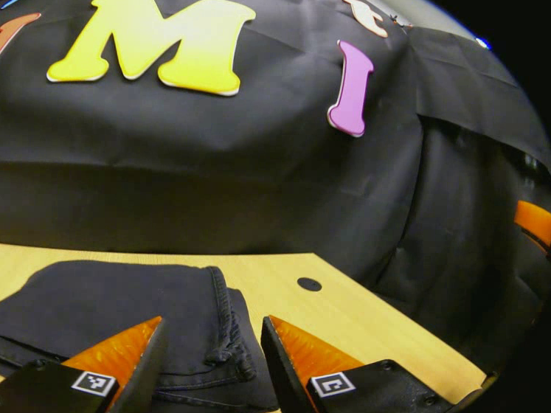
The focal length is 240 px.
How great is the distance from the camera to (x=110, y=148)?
0.29 metres

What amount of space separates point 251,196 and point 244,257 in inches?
6.10

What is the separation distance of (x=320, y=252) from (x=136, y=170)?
0.50 metres

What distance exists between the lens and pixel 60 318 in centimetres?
12.7

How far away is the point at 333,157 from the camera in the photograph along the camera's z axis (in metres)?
0.51

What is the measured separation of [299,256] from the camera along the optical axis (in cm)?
57.9

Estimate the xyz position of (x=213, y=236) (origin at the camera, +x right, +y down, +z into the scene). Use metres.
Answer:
(-0.121, 0.067, 0.449)

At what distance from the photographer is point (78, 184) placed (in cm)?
28.1

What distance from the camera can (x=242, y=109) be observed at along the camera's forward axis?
0.38 metres

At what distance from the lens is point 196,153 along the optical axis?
1.204 ft

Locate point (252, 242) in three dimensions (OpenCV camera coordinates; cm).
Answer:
(-4.8, 8.8, 50.4)

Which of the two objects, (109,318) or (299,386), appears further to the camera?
(109,318)

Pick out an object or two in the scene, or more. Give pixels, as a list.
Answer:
- pale wooden desk [378,327]

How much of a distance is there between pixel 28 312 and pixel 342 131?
0.63 metres

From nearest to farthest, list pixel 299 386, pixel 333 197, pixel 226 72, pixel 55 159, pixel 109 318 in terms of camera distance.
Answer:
pixel 299 386 < pixel 109 318 < pixel 55 159 < pixel 226 72 < pixel 333 197

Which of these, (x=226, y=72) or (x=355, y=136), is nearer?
(x=226, y=72)

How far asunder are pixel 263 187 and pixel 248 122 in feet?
0.48

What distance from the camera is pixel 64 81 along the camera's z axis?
0.21 meters
